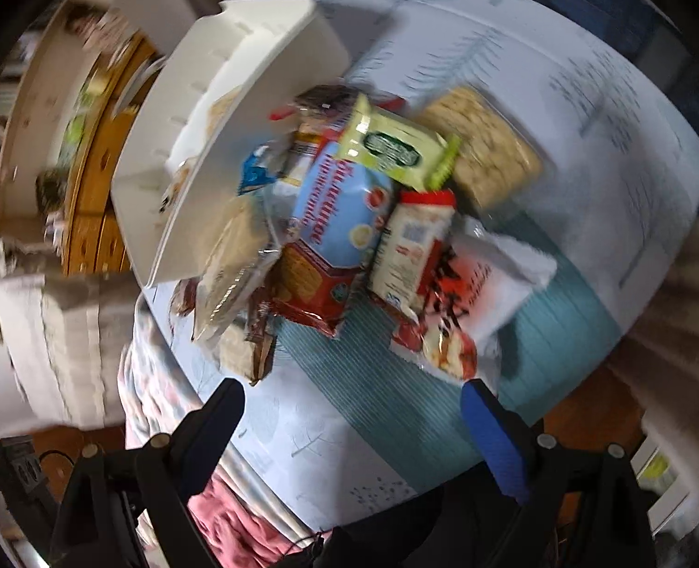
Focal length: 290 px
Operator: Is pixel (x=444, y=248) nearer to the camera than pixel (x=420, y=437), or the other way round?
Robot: pixel (x=444, y=248)
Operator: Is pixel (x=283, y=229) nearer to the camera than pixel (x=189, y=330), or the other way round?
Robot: pixel (x=283, y=229)
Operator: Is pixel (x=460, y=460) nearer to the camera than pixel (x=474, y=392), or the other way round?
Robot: pixel (x=474, y=392)
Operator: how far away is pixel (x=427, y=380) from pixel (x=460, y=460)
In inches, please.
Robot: 3.3
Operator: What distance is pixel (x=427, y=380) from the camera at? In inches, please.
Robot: 8.3
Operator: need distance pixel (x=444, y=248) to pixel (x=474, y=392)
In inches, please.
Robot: 3.7
